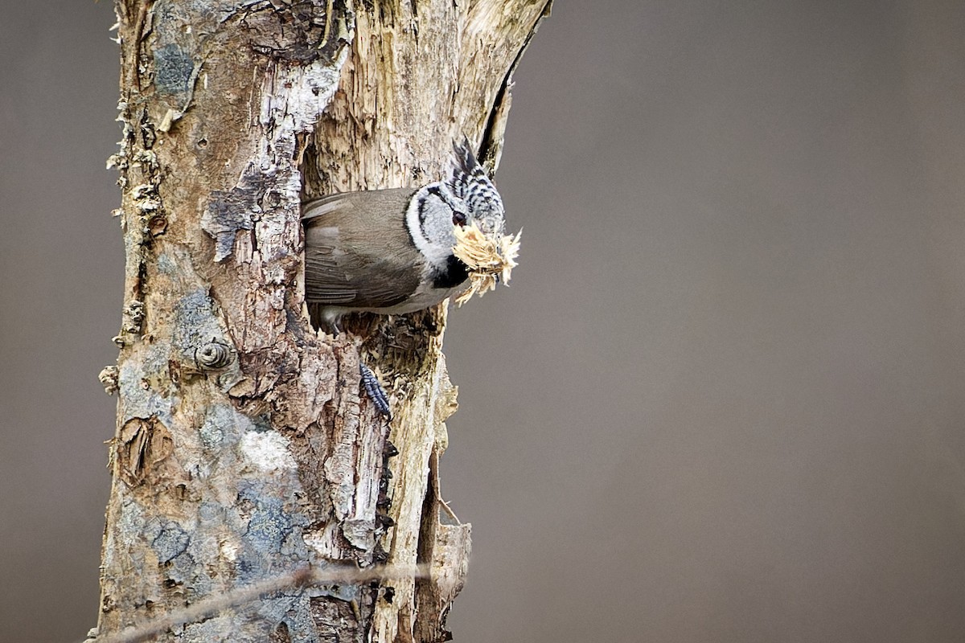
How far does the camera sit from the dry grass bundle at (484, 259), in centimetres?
~41.5 centimetres
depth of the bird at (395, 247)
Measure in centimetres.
~41.9 centimetres
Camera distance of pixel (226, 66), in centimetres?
~38.6 centimetres
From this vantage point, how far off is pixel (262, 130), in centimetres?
~38.8 centimetres
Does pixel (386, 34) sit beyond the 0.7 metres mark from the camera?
no
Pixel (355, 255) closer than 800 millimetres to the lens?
yes
